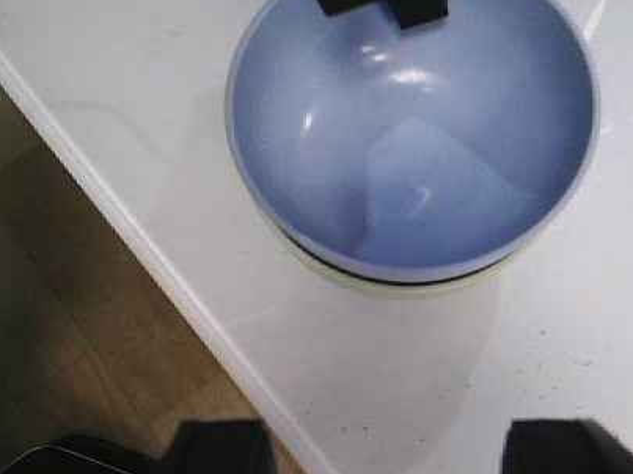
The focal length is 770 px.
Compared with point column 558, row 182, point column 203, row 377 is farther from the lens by 0.93m.
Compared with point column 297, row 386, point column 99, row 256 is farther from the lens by 1.00m.
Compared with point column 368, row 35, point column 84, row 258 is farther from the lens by 1.01m.
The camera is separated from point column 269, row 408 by 0.34m.
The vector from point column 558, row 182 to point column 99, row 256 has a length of 1.13m.
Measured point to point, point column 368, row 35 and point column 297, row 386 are 0.16m apart.
